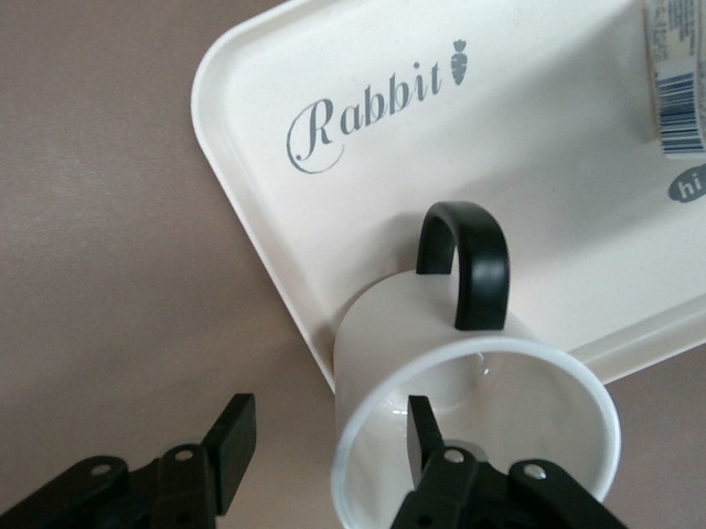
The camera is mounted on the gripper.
Prompt: gap between jaw tips and the white cup at pixel (474, 431)? Reply in plain English.
Response: The white cup at pixel (474, 431) lies roughly 87 mm from the fingertips.

Prompt: What is the depth gap between the gripper fingertips and the cream tray at pixel (364, 211), along the approach direction only? Reply in plain English.
Response: The cream tray at pixel (364, 211) lies ahead of the gripper tips, along the gripper axis, by 38 mm.

Prompt: Say whether I should move up or down, in my camera's view, to point at the cream tray at pixel (364, 211). Reply in plain English.
Response: For the fingers to point right at the cream tray at pixel (364, 211), the wrist-cam view says move up.

Prompt: does the tool need to go right to center on the cream tray at pixel (364, 211)
Response: Yes.

